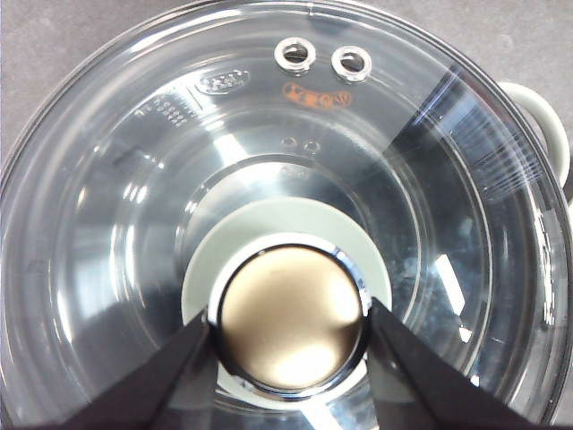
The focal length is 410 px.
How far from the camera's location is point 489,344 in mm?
194

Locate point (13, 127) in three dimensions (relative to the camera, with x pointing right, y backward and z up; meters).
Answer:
(-0.218, -0.313, 0.067)

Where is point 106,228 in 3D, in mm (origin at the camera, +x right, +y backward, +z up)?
(-101, -214, -8)

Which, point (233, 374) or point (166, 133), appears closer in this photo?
point (233, 374)

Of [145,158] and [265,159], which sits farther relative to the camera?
[265,159]

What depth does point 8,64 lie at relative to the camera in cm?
31.2

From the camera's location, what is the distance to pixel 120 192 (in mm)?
212

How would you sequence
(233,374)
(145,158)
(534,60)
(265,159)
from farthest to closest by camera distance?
1. (534,60)
2. (265,159)
3. (145,158)
4. (233,374)

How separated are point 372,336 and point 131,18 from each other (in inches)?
12.26

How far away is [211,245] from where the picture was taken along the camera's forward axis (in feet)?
0.455

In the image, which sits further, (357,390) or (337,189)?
(337,189)

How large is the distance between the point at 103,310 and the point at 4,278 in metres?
0.057

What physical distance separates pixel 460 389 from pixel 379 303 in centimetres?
4.3

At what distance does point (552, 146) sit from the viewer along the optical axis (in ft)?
0.663

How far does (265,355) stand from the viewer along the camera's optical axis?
0.367 ft

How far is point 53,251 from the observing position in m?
0.185

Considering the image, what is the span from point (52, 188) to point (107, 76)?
0.054 metres

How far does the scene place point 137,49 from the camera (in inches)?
6.67

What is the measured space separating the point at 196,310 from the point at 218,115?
0.106m

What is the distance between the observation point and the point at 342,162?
262 millimetres

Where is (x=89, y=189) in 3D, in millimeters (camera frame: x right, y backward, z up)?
(-99, -193, 12)

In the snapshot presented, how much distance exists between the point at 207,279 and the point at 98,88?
0.098m

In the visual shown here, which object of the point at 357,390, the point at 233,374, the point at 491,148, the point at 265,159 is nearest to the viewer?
the point at 233,374
